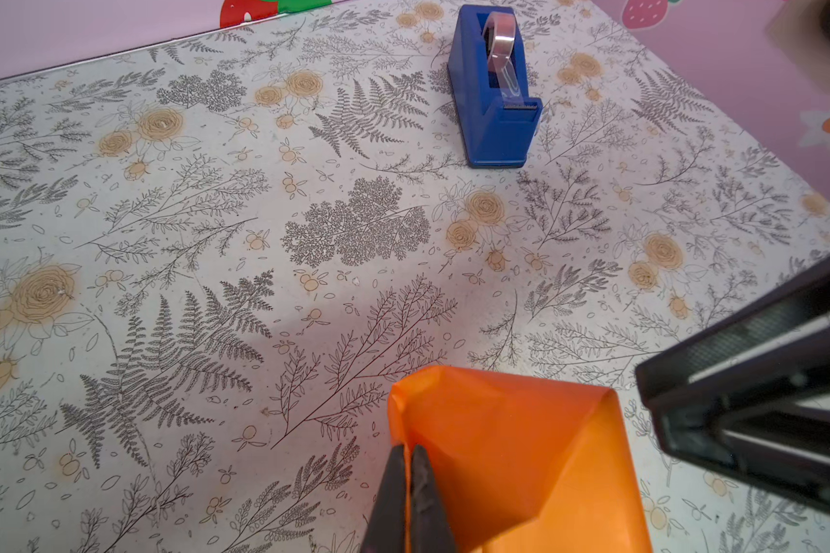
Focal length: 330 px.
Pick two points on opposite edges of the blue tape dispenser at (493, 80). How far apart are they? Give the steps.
Actual size ≈ 15.8 cm
Endpoints: (476, 5), (513, 167)
Size in pixels = sqrt((513 - 476)^2 + (167 - 5)^2) = 166 px
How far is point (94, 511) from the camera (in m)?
0.194
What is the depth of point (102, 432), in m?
0.210
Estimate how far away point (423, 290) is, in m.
0.272
